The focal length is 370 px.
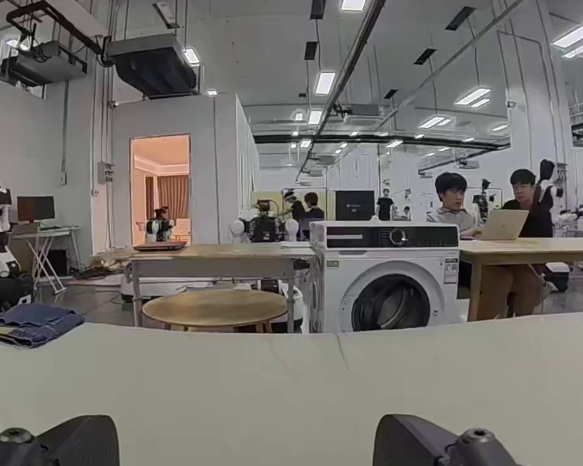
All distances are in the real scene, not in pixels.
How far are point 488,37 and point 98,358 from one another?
824.5 cm

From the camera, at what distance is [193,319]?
61.61 inches

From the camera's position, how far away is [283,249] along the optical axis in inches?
65.30

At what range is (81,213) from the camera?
539.0 centimetres

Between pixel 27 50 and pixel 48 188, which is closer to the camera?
pixel 27 50

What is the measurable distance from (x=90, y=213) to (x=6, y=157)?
1.699 metres

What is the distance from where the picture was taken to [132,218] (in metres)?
6.139

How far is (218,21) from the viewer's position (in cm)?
685.3

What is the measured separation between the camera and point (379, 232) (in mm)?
1439

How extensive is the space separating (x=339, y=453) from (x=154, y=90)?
254.20 inches

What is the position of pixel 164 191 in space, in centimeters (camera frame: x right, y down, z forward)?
(-235.3, -79.9, 655.2)

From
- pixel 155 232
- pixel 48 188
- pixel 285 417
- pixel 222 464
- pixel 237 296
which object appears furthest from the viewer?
pixel 48 188

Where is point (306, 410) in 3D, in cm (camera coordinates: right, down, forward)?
(3.0, 28.4, 54.4)

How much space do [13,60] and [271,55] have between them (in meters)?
5.941

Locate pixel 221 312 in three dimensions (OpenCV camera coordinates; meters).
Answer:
(-0.326, 0.378, 1.673)

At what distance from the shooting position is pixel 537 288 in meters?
1.858

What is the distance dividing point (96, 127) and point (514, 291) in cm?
627.1

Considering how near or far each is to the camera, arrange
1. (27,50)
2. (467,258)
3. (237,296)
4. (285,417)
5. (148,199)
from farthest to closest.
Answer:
(148,199) → (27,50) → (237,296) → (467,258) → (285,417)

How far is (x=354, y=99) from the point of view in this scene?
28.830 feet

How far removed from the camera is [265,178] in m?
8.585

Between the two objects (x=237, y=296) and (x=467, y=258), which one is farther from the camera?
(x=237, y=296)

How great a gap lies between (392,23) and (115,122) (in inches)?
247.32

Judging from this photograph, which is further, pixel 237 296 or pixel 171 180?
pixel 171 180
